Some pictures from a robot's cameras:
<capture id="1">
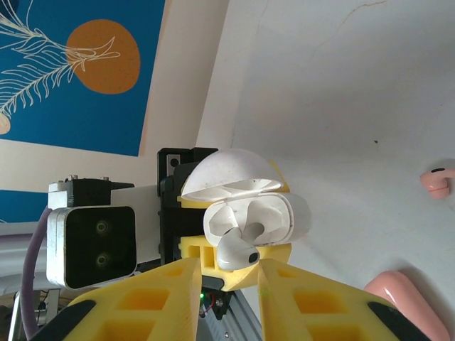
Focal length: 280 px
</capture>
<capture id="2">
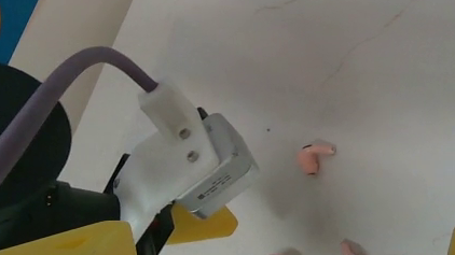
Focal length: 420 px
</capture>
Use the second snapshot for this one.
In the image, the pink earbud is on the right.
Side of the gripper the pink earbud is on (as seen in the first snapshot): right
